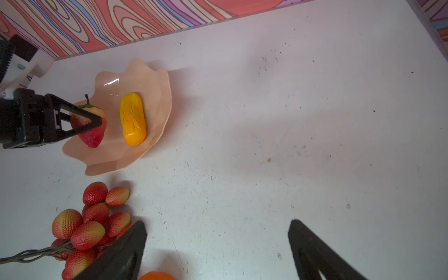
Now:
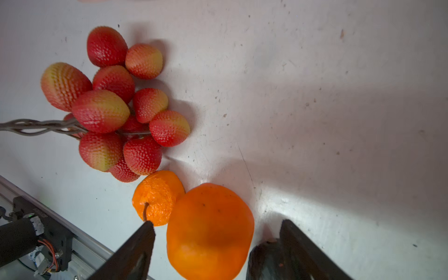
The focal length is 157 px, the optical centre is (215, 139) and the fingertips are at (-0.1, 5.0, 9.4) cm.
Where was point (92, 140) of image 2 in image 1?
[77, 256]
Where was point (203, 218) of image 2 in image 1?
out of view
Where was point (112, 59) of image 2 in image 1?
[98, 199]
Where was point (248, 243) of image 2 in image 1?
out of view
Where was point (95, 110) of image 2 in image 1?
[86, 235]
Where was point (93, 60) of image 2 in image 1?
[86, 202]
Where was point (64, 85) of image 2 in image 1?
[68, 223]
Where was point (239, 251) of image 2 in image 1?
out of view
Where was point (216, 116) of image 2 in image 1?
[160, 223]
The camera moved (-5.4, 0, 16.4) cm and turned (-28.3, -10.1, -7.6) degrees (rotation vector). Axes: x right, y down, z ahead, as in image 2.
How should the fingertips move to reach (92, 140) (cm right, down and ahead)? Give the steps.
Match in image 1: (77, 256)
Lens distortion: small
With the camera's turn undone = (77, 256) rotated by (28.3, 10.1, 7.6) degrees = (131, 144)
Disparity in x = 131 - 92 = 39 px
Pixels from centre = 131 - 215 = -84 px
Depth = (focal length * move right - pixels from centre * move ahead) / disparity = (157 * (-5.4) - (-84) * 16.4) / 39 = (-847.8 - (-1377.6)) / 39 = 529.8 / 39 = 13.6 cm
Right of the camera = (x - centre x) * depth / focal length = (92 - 215) * 13.6 / 157 = -10.7 cm
Down from the camera = (y - centre y) * depth / focal length = (140 - 139) * 13.6 / 157 = 0.1 cm
Offset = (right, down, depth) - fingertips = (-10.7, 0.1, 13.6) - (-0.1, 5.0, 9.4) = (-10.6, -4.9, 4.2) cm
Is that point where the fingertips would close? no
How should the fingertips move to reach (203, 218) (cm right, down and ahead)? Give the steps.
Match in image 1: out of view, so can't triangulate
Estimated depth: about 11.6 cm
Right of the camera: about -0.9 cm
Down from the camera: about 5.5 cm
Offset = (right, down, depth) - fingertips = (-0.9, 5.5, 11.6) - (-0.1, 5.0, 9.4) = (-0.8, 0.5, 2.2) cm
Is that point where the fingertips would close? no
